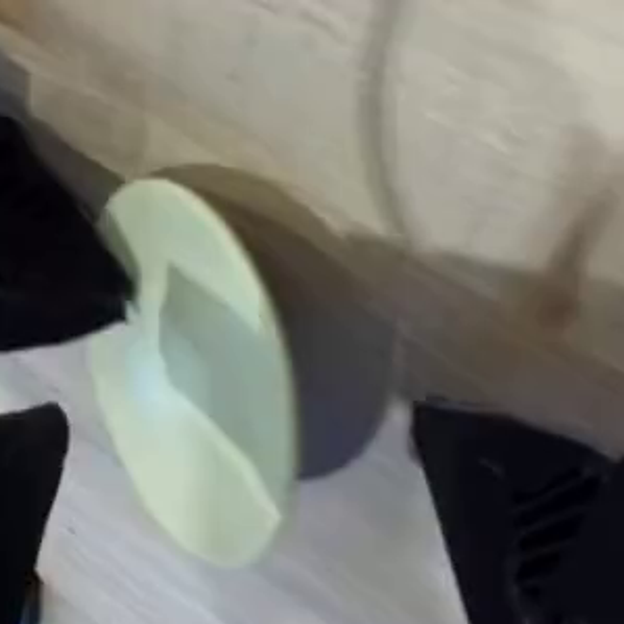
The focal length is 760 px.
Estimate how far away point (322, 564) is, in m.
0.27
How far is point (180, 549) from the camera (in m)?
0.32
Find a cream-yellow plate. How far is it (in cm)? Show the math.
Location: (190, 366)
Opposite edges: (153, 180), (230, 564)
Span in the image = √((230 − 153)² + (564 − 180)²) = 392 px
Physical span ≈ 11.3 cm
Depth = focal length × physical span ÷ span in the image = 760 × 11.3 ÷ 392 = 21.9 cm
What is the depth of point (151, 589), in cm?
35.6
